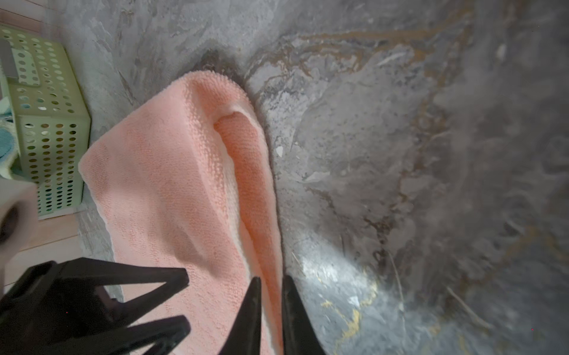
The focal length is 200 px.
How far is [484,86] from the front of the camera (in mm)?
67

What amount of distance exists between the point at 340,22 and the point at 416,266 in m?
0.11

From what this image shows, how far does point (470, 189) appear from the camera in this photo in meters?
0.07

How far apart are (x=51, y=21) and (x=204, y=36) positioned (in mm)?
553

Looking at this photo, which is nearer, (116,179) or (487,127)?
(487,127)

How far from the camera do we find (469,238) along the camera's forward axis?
2.95 inches

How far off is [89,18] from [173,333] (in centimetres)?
39.4

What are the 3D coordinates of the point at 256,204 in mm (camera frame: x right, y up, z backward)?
(-10, -19, -130)

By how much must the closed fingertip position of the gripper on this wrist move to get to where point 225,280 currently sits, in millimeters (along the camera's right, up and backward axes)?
(-35, -28, -61)

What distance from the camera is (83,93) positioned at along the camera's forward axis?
0.35 m

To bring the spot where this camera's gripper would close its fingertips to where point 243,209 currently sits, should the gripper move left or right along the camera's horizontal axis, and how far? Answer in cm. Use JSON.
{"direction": "left", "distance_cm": 1.9}

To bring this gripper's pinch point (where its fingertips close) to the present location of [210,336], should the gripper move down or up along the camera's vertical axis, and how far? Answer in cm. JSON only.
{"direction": "down", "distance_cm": 8.6}

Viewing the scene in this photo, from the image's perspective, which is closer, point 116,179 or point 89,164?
point 116,179

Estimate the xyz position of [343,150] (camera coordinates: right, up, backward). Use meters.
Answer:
(0.035, 0.011, -0.098)

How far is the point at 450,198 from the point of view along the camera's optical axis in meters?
0.08

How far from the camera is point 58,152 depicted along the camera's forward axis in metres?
0.34

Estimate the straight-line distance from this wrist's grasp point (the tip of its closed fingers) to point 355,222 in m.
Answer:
0.05

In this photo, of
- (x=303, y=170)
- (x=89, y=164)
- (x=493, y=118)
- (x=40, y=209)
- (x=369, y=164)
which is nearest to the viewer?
(x=493, y=118)

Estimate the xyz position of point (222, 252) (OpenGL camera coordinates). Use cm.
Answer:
(-3.8, -5.7, -15.5)

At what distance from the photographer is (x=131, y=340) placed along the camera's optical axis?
110 millimetres

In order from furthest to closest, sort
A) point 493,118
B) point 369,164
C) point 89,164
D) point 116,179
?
point 89,164
point 116,179
point 369,164
point 493,118

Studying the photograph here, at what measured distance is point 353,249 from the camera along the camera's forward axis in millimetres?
101

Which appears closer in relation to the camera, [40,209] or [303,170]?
[303,170]

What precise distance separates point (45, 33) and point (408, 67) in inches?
30.09

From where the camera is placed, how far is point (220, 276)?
0.16 m

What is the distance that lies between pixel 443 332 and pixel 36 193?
0.58 meters

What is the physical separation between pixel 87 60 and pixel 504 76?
0.46m
